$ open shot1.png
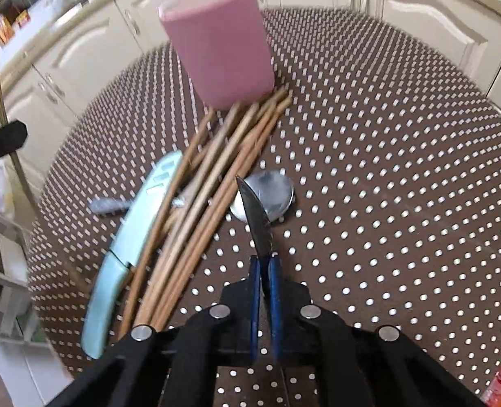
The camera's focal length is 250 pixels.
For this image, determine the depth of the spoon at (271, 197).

6.1 in.

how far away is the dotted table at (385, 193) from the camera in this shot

5.7 in.

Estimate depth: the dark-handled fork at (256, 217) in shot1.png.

4.9 in.

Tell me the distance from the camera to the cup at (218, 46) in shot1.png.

5.8 in.

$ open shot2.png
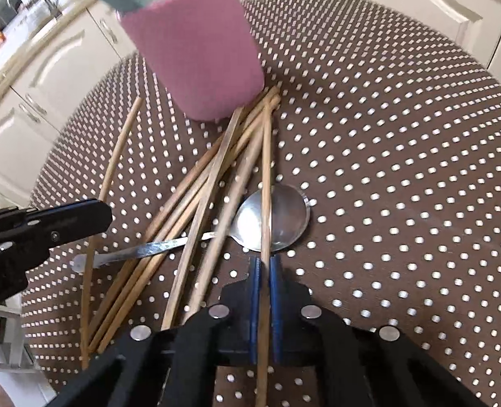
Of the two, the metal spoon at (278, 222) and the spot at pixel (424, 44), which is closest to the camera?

The metal spoon at (278, 222).

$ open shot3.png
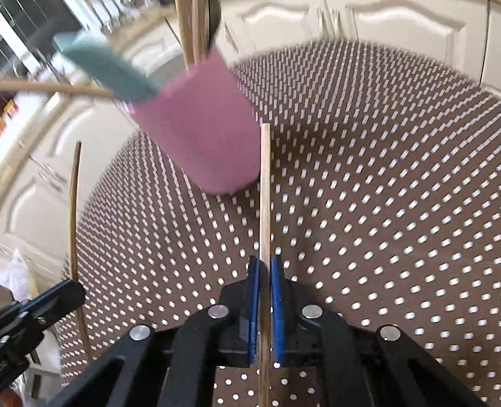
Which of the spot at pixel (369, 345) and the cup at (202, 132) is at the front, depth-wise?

The spot at pixel (369, 345).

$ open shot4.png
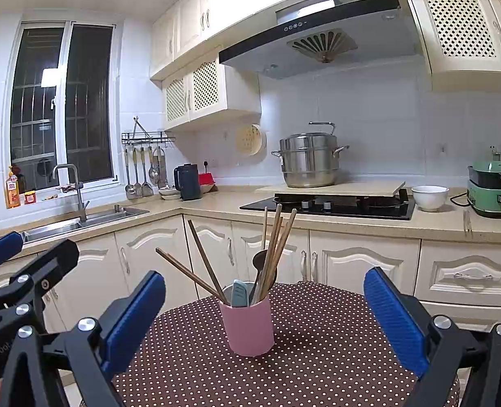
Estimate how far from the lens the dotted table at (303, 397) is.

10.4 in.

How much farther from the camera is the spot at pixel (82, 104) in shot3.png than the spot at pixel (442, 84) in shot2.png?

26.1 in.

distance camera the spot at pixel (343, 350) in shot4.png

13.5 in.

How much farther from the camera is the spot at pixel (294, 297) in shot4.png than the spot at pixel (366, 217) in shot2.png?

16.3 in.

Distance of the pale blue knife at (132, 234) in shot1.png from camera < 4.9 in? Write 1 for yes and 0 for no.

0

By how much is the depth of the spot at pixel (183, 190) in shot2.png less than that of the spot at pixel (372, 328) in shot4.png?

8.9 in.

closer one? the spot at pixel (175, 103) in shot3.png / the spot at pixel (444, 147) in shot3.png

The spot at pixel (175, 103) in shot3.png.

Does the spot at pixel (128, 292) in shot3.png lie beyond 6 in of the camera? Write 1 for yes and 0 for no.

1

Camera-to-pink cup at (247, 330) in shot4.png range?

14.0 in.

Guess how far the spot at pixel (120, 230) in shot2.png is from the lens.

6.4 in.

